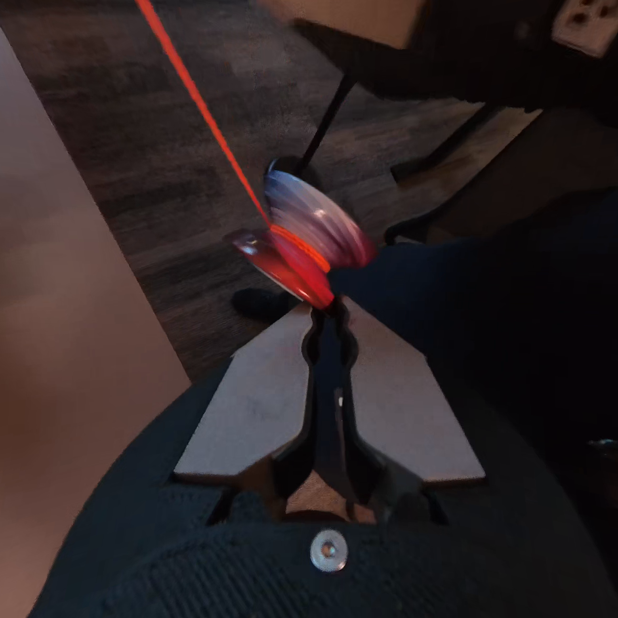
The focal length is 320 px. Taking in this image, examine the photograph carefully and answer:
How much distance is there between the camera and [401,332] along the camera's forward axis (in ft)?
0.84

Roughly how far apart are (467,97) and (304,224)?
9.2cm

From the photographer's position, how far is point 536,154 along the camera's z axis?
55.9 centimetres

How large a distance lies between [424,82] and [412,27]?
2.0 centimetres

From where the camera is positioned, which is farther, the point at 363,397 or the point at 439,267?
the point at 439,267

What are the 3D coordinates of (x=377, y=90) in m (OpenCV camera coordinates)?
(0.026, -0.078, 0.119)

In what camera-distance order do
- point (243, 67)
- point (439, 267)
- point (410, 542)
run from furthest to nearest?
point (243, 67), point (439, 267), point (410, 542)

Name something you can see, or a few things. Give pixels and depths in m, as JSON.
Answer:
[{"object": "pale counter", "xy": [13, 236], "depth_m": 0.415}, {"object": "dark wood floor", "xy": [157, 162], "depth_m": 1.243}, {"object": "yoyo", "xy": [313, 240], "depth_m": 0.119}]

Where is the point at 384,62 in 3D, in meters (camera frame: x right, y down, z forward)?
(0.026, -0.082, 0.111)

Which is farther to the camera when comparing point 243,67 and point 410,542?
point 243,67

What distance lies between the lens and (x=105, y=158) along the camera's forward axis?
1.19 meters

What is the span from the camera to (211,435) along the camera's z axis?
0.07 meters

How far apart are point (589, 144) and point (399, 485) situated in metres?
0.67

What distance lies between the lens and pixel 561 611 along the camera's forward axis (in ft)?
0.13

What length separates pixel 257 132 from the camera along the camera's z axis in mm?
1385

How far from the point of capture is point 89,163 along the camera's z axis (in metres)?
1.17

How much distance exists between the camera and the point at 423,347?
235mm

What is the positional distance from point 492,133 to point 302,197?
2263 mm
